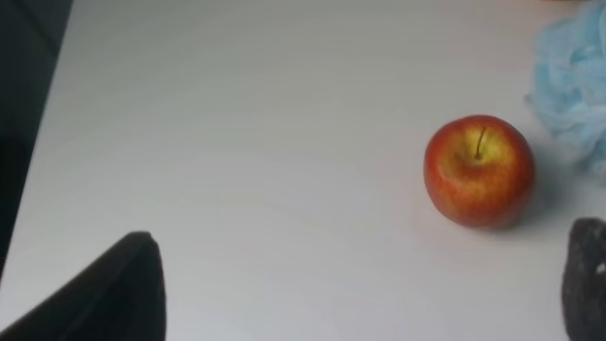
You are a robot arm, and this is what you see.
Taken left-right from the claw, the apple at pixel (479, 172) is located 0.096 m right.
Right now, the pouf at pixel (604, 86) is 0.353 m from the gripper tips.
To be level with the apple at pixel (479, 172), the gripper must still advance 0.269 m.
